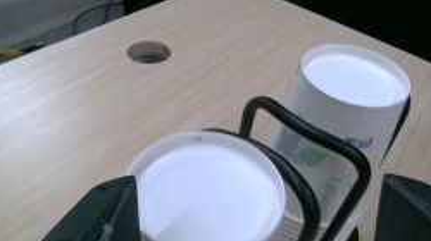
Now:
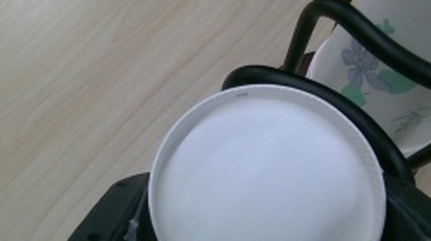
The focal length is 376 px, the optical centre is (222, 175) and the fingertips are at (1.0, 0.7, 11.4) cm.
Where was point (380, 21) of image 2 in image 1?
[296, 115]
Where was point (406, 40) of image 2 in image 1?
[312, 123]
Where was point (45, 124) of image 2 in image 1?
[34, 209]
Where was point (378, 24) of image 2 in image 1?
[295, 114]
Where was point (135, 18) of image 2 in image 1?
[126, 138]
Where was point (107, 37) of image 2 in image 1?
[101, 149]
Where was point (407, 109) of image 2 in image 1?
[323, 180]
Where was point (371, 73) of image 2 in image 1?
[294, 153]
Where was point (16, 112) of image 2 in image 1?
[10, 198]
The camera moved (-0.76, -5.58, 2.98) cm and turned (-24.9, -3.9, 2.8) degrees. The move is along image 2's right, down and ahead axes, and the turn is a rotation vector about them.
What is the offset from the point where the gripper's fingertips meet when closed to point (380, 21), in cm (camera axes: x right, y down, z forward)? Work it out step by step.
Same point in image 1: (296, 115)
Lens distortion: small
Without the rotation = (296, 115) rotated by (24.9, 3.9, -2.8) degrees = (332, -87)
Parallax in y = -87 − 21 = -108 px
Pixels from centre = -87 − 175 = -262 px
Depth = (focal length × move down − pixels from centre × move ahead) ÷ parallax = (376 × (-5.58) − (-262) × 2.98) ÷ (-108) = (-2098.08 − (-780.76)) ÷ (-108) = -1317.32 ÷ (-108) = 12.2 cm
Right of the camera = (x − centre x) × depth ÷ focal length = (380 − 222) × 12.2 ÷ 376 = 5.1 cm
Down from the camera = (y − centre y) × depth ÷ focal length = (21 − 175) × 12.2 ÷ 376 = -5.0 cm
Offset = (right, down, depth) − fingertips = (5.1, -5.0, 12.2) − (1.0, 0.7, 11.4) = (4.1, -5.7, 0.8) cm
Would the fingertips close on that exact spot? no
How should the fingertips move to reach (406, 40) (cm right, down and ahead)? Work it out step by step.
Same point in image 1: (312, 123)
Lens distortion: small
Without the rotation = (312, 123) rotated by (24.9, 3.9, -2.8) degrees = (352, -77)
Parallax in y = -77 − 40 = -117 px
Pixels from centre = -77 − 175 = -252 px
Depth = (focal length × move down − pixels from centre × move ahead) ÷ parallax = (376 × (-5.58) − (-252) × 2.98) ÷ (-117) = (-2098.08 − (-750.96)) ÷ (-117) = -1347.12 ÷ (-117) = 11.5 cm
Right of the camera = (x − centre x) × depth ÷ focal length = (406 − 222) × 11.5 ÷ 376 = 5.6 cm
Down from the camera = (y − centre y) × depth ÷ focal length = (40 − 175) × 11.5 ÷ 376 = -4.1 cm
Offset = (right, down, depth) − fingertips = (5.6, -4.1, 11.5) − (1.0, 0.7, 11.4) = (4.6, -4.8, 0.1) cm
Would the fingertips close on that exact spot? no
